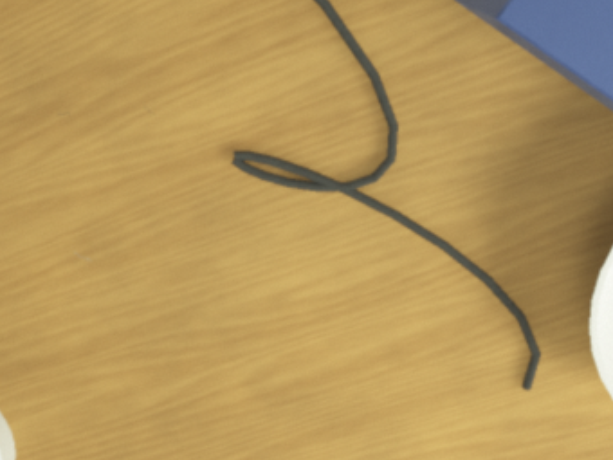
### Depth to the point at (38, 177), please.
14.9 inches

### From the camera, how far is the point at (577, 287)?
15.4 inches

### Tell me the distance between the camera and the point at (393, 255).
15.3 inches

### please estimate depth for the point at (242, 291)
15.7 inches

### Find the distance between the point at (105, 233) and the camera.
15.3 inches

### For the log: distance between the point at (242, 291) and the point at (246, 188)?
2.2 inches

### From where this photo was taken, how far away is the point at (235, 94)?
14.3 inches

